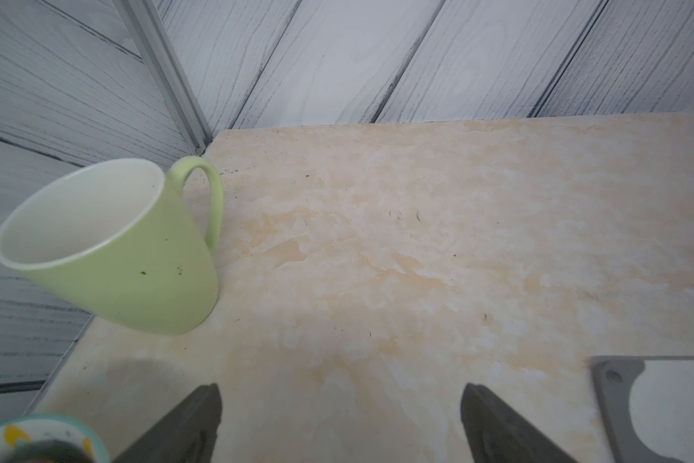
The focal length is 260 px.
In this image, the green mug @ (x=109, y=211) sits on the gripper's left.
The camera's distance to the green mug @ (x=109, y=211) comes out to 16.0 centimetres.
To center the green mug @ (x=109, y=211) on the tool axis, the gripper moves 13.6 centimetres left and 3.0 centimetres up.
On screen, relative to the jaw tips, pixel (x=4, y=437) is lower.
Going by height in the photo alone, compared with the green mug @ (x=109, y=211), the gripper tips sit lower.
